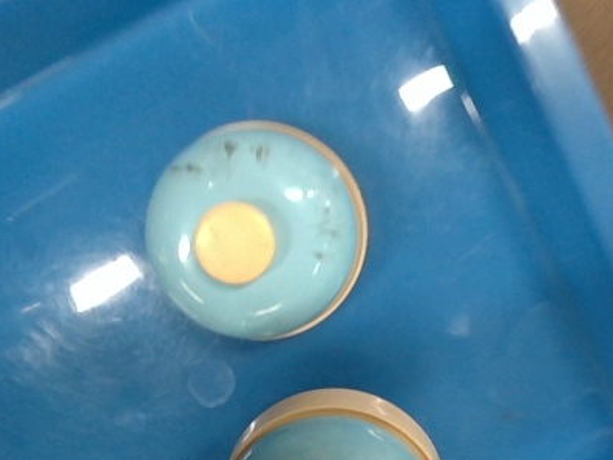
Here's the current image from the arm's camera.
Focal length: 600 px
Question: Camera-to-spot at pixel (536, 459) range? Use a full sentence.
Answer: From the viewpoint of this photo, the spot at pixel (536, 459) is 18.5 centimetres away.

Question: Point to the tray floor.
Answer: (493, 318)

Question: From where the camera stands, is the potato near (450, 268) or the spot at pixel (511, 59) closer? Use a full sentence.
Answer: I'd need a view that shows the potato, and this one doesn't.

Question: How far are the spot at pixel (533, 273) and the spot at pixel (40, 412) from each other? Use a full sentence.
Answer: The 3D distance between the spot at pixel (533, 273) and the spot at pixel (40, 412) comes to 16.7 centimetres.

